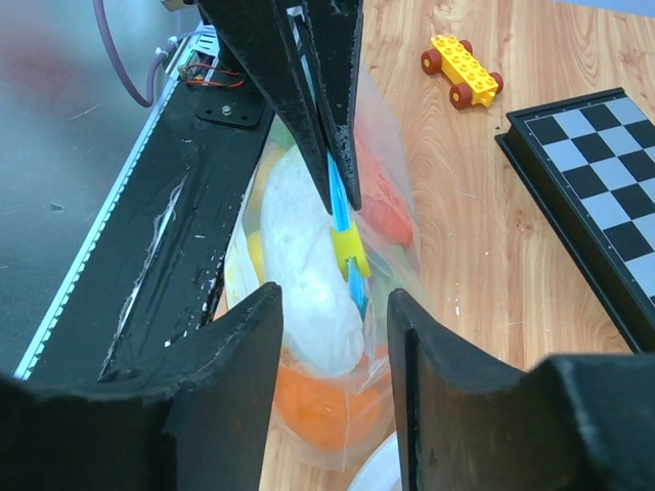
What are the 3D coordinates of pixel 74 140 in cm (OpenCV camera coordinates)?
(-26.4, -11.0, 47.1)

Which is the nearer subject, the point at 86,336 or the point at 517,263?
the point at 86,336

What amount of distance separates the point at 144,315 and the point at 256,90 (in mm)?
277

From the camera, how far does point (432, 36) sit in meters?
0.58

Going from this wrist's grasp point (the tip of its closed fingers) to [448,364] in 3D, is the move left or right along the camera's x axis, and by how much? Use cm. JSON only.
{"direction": "right", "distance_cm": 2.0}

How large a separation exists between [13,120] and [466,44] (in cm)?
52.1

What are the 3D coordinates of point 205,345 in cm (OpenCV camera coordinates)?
(-2.6, 2.1, 9.5)

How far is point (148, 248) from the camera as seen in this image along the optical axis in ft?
1.35

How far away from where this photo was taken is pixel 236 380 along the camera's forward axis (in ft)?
0.30

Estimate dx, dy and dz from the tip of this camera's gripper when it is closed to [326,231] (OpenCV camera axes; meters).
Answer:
(-0.002, -0.023, 0.047)

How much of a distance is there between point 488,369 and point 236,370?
5.0cm

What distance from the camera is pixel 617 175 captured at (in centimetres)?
42.6

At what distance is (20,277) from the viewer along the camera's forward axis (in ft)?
1.30

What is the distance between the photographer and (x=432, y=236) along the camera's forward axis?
1.411 feet

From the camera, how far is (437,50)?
52.7 centimetres

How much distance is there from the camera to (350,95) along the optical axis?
132 mm

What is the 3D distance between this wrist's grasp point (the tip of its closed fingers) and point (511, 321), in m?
0.30

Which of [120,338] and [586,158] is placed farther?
[586,158]

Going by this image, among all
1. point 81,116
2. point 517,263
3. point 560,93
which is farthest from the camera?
point 560,93

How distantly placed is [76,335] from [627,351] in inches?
18.84

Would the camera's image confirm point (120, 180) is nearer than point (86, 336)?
No

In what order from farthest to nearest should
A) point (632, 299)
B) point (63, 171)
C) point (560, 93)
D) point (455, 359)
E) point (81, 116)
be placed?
point (560, 93) > point (81, 116) > point (63, 171) > point (632, 299) > point (455, 359)

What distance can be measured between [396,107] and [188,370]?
482 mm

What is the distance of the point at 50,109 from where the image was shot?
19.31 inches

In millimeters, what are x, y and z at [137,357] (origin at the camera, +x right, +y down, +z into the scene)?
(-155, 92, 369)

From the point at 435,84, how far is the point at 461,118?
60mm

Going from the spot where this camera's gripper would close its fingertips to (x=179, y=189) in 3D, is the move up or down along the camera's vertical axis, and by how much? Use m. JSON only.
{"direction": "up", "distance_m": 0.073}
